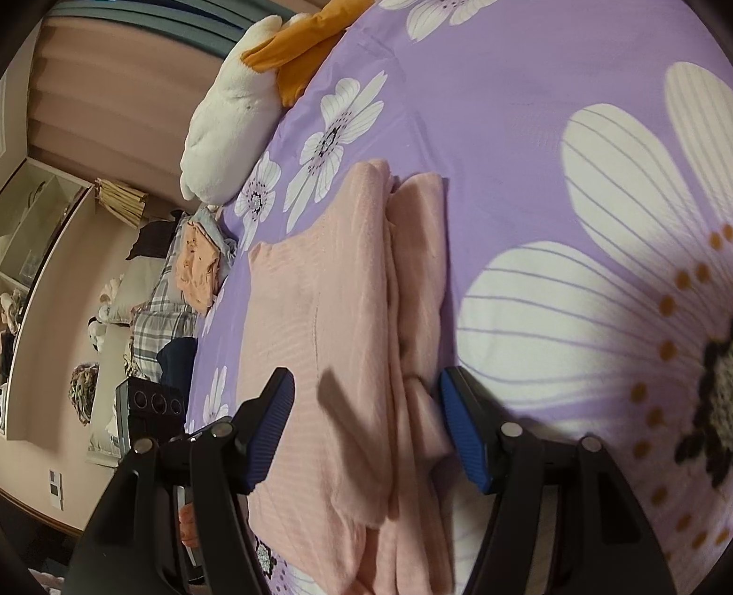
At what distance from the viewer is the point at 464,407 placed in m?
0.09

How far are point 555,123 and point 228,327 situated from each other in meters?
0.54

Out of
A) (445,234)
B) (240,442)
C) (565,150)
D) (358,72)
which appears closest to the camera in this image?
(240,442)

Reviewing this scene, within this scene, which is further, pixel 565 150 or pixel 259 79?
pixel 259 79

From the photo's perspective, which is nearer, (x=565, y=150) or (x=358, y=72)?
(x=565, y=150)

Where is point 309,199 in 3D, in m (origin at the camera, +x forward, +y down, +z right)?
(0.335, -0.119, -0.070)

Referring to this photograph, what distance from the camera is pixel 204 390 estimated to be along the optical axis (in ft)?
1.79

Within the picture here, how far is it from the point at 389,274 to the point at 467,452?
0.08 meters

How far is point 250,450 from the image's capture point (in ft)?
0.23

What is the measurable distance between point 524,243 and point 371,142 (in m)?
0.21

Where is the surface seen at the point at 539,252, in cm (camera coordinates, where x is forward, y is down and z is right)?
(9.5, -1.7, 6.5)

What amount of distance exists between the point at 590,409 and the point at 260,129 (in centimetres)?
62.8

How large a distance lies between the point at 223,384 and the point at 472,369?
421 millimetres

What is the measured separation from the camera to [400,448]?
0.10 metres

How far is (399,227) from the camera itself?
0.15 m

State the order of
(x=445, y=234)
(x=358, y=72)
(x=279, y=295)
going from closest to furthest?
(x=445, y=234) → (x=279, y=295) → (x=358, y=72)

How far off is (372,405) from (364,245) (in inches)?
2.53

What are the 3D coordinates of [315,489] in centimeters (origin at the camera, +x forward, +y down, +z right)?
(11.1, 8.8, -2.4)

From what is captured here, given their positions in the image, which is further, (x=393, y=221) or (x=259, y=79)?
(x=259, y=79)

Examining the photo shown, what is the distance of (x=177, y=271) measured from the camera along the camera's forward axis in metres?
0.75

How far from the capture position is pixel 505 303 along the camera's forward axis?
0.10 m

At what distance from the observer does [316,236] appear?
7.74 inches

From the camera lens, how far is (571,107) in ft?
0.30
